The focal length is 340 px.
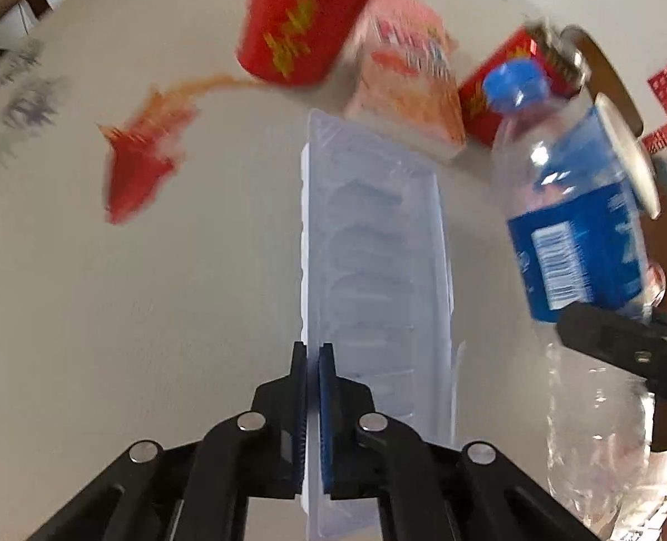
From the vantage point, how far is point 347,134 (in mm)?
155

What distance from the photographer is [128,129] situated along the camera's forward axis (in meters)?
0.142

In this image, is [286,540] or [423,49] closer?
[286,540]

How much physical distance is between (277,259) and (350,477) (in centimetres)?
10.9

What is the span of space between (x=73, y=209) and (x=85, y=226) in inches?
0.49

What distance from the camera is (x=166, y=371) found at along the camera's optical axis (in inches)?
4.95

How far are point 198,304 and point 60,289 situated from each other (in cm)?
6.6

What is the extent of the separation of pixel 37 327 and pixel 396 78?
24.3 centimetres

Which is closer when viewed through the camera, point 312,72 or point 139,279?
point 139,279

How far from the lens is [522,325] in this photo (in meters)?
0.210

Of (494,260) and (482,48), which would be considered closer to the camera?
(494,260)

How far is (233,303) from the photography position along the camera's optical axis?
0.472ft

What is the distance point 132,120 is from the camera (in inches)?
5.67

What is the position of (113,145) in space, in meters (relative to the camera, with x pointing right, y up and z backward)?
(-0.109, 0.064, -0.138)

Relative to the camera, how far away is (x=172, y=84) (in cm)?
15.7

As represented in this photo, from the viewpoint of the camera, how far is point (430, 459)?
0.064 m

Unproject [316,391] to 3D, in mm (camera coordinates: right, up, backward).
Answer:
(-5, -39, -107)
